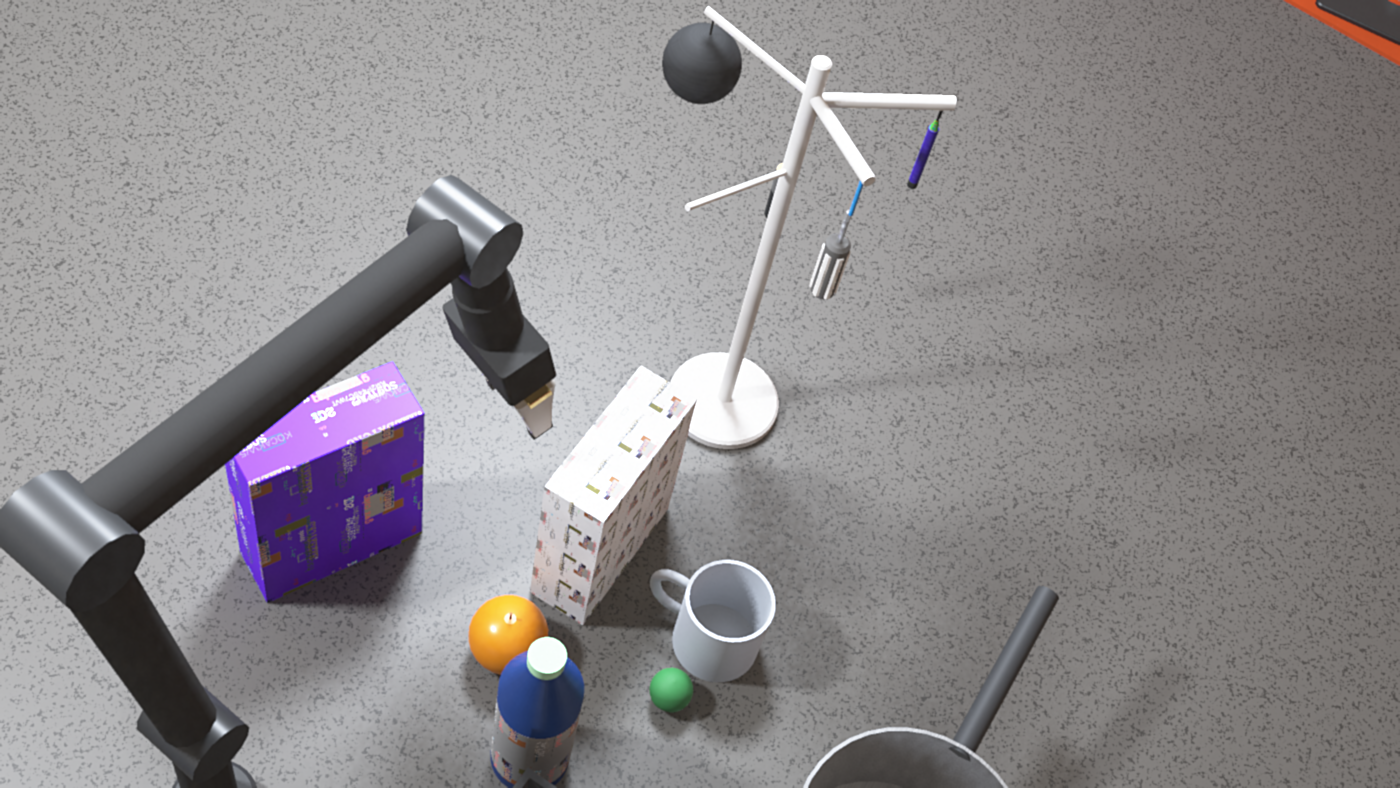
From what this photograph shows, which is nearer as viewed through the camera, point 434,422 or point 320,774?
point 320,774

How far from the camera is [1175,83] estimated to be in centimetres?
206.2

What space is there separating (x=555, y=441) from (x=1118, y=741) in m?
0.615

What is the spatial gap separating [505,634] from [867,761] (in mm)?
337

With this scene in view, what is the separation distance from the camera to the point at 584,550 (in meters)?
1.409

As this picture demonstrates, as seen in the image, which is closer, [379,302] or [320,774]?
[379,302]

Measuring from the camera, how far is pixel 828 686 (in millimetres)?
1520

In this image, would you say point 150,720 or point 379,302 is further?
point 150,720

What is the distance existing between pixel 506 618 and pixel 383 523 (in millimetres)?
151

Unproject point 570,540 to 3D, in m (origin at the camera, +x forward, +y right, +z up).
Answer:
(1.410, -0.112, -0.127)

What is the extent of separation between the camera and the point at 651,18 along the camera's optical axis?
198.4cm

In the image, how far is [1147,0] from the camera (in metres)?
2.145

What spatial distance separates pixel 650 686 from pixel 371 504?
299 millimetres

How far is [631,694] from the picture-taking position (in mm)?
1485

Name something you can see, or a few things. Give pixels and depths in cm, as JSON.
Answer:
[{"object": "pen", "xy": [923, 155], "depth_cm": 137.9}, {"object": "box", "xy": [330, 482], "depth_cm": 137.5}]

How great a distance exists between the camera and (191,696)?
1.125 m

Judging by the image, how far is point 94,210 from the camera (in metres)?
1.698

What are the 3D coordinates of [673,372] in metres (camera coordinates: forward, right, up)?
(1.694, -0.028, 0.022)
